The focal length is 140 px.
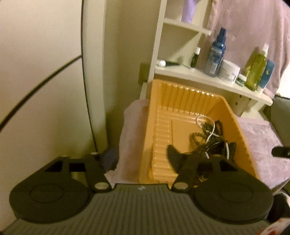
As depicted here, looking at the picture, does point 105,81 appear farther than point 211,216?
Yes

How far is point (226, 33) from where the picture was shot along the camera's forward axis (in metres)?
0.29

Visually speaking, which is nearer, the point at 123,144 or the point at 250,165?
the point at 250,165

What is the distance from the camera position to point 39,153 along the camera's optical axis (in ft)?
0.72

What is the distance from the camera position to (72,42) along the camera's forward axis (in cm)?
27.7

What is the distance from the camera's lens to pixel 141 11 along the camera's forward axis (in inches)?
11.68

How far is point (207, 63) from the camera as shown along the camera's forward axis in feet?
1.09

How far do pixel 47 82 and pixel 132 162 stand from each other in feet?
0.79

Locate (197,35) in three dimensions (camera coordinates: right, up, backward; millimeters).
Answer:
(165, 236, -324)

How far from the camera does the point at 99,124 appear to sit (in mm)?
548

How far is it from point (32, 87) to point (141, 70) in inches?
12.96

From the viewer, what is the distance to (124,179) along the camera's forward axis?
20.1 centimetres

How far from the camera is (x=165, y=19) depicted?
23.7 cm

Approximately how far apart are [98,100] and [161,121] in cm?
26.1

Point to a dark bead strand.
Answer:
(195,135)

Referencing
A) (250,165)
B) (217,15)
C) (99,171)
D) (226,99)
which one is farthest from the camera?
(226,99)

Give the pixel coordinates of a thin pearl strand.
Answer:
[212, 132]

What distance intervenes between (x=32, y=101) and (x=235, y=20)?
552mm

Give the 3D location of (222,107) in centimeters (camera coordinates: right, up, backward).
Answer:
(21.5, 2.0, -31.5)
